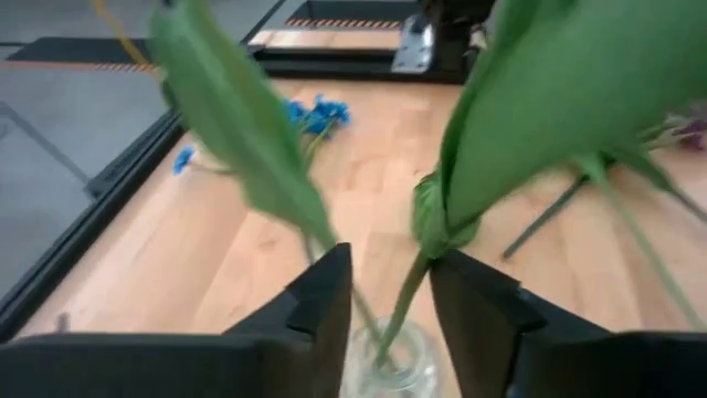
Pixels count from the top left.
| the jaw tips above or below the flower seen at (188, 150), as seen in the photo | below |
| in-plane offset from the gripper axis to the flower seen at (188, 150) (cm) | left: 21 and down: 3 |
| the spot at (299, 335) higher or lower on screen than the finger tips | lower |
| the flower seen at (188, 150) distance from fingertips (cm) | 39 |
